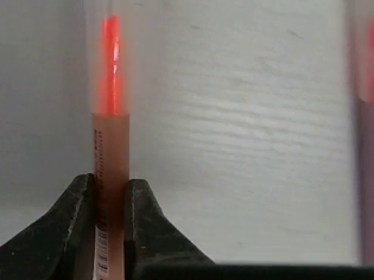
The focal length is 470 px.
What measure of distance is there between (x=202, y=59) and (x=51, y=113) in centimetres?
5.2

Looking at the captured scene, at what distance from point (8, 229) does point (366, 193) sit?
0.423 feet

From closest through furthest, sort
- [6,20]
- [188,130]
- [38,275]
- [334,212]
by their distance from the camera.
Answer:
[38,275], [6,20], [188,130], [334,212]

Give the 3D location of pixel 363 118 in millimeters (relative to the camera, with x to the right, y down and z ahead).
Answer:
(58, -7, 162)

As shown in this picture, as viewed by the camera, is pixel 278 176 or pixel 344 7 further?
pixel 278 176

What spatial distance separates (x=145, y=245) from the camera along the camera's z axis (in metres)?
0.090

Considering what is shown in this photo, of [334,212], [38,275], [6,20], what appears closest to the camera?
[38,275]

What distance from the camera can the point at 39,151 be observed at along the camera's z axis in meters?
0.154

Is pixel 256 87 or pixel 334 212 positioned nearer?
pixel 256 87

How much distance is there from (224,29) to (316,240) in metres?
0.088

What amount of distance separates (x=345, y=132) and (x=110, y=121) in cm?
8.2

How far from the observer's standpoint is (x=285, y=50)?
15.3cm

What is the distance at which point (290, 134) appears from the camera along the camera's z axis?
6.47 inches

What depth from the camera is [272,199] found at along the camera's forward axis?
17.3 cm

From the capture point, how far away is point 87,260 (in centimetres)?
11.7

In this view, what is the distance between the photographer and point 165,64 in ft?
0.489

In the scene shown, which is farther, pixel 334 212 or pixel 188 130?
pixel 334 212

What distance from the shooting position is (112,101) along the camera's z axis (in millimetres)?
143

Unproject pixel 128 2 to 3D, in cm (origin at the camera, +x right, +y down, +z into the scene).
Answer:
(-1.8, -4.2, 14.0)

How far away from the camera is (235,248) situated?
18.0 centimetres

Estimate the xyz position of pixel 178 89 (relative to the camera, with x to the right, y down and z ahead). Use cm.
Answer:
(-0.3, -1.6, 15.3)

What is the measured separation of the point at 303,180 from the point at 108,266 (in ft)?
0.246

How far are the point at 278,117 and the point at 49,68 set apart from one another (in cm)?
7.7
